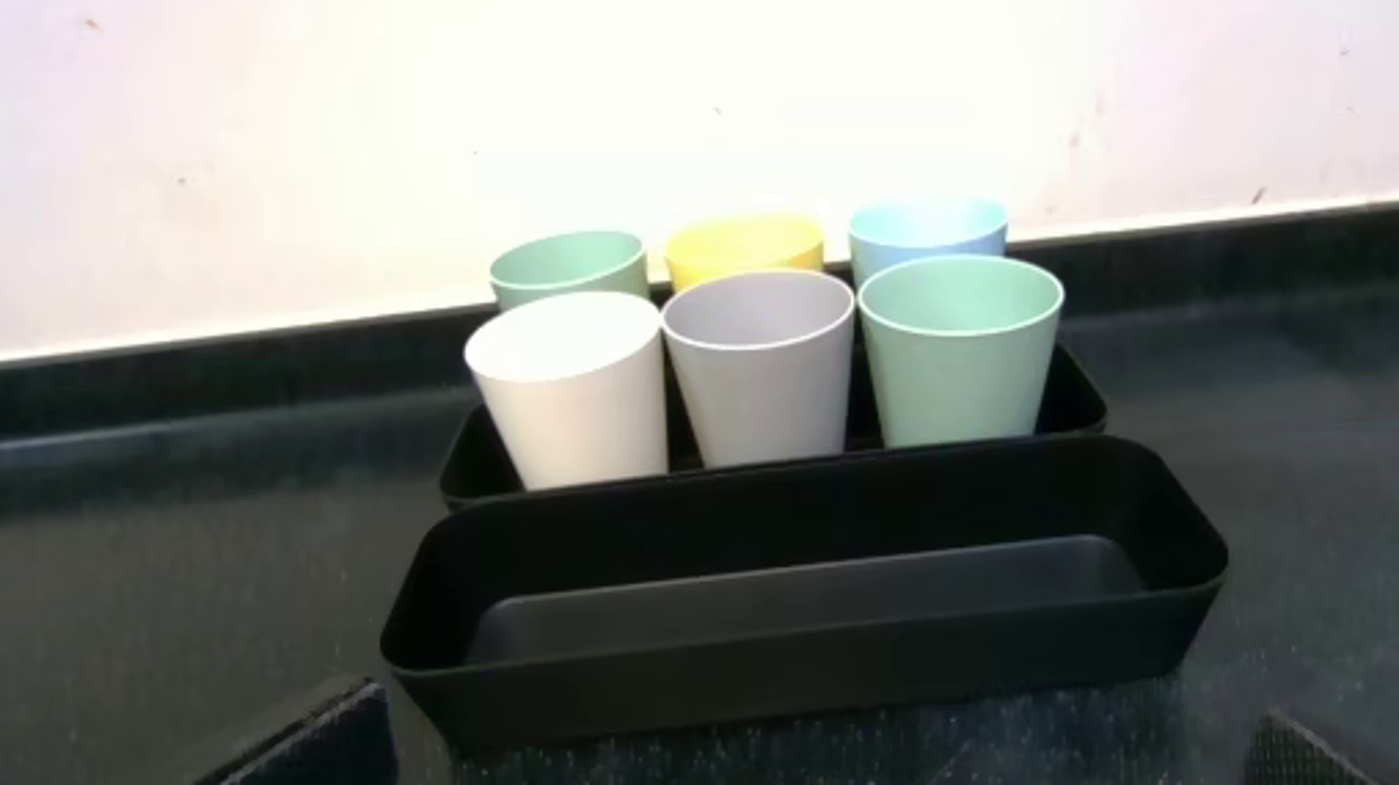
real length of the long black bin located at column 789, row 651, in cm? Roughly is fine. Format: JSON
Answer:
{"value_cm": 28}
what is distance between the long black bin located at column 789, row 651 and the tray located at column 1078, row 400
Use cm. Roughly is fine. Format: JSON
Answer:
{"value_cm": 19}
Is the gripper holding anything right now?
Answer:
No, the gripper does not appear to be holding anything.
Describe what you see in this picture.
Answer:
Two long black bins sit one in front of the other on a dark surface, against a pale, brightly lit wall. The rear bin holds six cups in two rows, coloured white, grey, yellow, blue and shades of green. The front bin is empty, and the dark tips of the gripper show at the bottom corners.
What's the distance from my viewpoint to the long black bin located at column 789, row 651, in cm? Roughly is fine. Format: JSON
Answer:
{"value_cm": 28}
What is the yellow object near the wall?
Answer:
A yellow cup.
